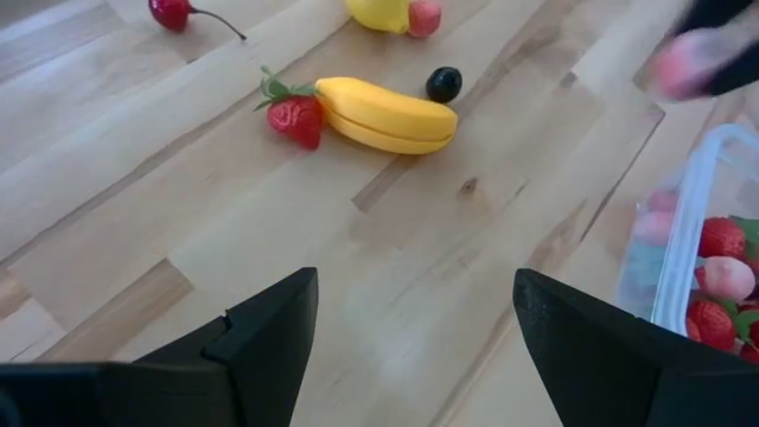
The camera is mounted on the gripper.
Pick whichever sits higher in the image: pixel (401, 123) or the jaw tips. In the image, pixel (401, 123) appears higher than the jaw tips.
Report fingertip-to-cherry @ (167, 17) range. It measures 23.3 cm.
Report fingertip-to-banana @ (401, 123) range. It measures 14.0 cm.
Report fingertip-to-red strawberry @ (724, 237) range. It measures 27.2 cm.
